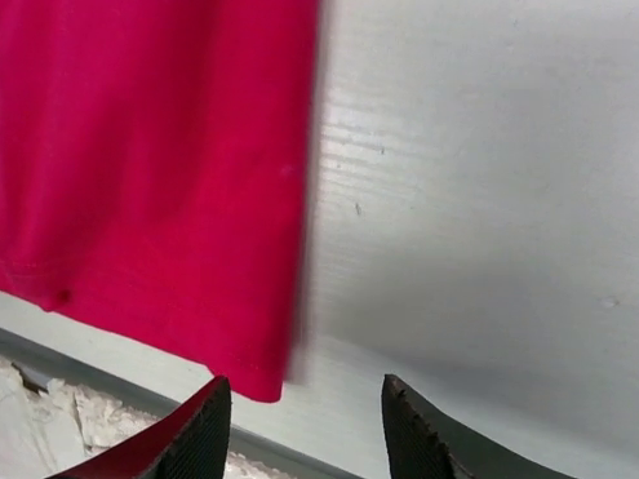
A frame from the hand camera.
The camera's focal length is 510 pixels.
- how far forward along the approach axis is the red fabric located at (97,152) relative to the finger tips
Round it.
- Around 6 centimetres forward.
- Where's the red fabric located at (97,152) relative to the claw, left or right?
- Left!
